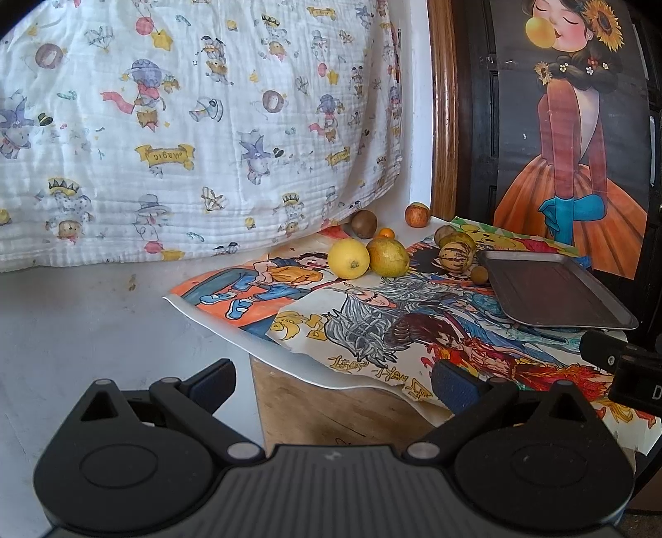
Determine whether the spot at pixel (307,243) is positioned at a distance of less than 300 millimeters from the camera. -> no
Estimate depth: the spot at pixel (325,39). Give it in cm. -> approximately 39 centimeters
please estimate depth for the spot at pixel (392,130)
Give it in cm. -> approximately 64 centimeters
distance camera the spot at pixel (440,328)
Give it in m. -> approximately 0.26 meters
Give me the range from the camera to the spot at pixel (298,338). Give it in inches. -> approximately 10 inches
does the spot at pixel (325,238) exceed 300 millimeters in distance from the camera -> yes
